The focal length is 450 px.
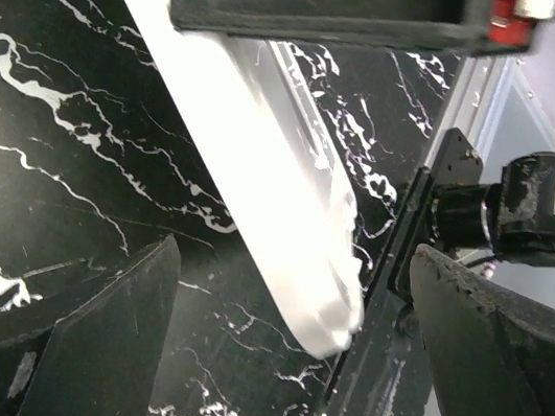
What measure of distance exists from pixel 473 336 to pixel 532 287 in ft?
1.85

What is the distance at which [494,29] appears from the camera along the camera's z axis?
10.1cm

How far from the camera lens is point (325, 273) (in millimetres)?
151

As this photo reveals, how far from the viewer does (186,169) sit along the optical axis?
0.965 feet

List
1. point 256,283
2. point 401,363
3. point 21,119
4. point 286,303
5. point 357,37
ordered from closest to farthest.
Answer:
point 357,37 < point 286,303 < point 21,119 < point 256,283 < point 401,363

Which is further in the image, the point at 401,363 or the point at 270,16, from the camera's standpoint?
the point at 401,363

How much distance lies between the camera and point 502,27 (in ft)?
0.33

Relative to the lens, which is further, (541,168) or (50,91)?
(541,168)

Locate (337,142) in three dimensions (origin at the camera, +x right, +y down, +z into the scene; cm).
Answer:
(5.0, -5.5, 37.5)

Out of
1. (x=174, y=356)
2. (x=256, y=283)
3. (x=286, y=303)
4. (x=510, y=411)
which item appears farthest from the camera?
(x=256, y=283)

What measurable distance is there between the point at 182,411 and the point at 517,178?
304 mm

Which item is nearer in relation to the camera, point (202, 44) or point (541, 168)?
point (202, 44)

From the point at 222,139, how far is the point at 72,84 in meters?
0.16

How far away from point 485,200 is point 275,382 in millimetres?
237

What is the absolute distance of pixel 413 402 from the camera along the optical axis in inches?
16.25

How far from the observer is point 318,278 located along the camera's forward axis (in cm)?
15.0

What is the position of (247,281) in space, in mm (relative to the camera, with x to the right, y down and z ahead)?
(-21, 51, 316)

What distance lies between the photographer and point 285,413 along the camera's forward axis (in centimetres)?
32.9

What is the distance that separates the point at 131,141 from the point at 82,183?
3.8 centimetres

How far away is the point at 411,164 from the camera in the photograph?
0.43 m

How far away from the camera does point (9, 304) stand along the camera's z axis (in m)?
0.23

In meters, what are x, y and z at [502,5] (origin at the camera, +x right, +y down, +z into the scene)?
(0.051, -0.046, 0.099)

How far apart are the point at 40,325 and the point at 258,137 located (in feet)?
0.26
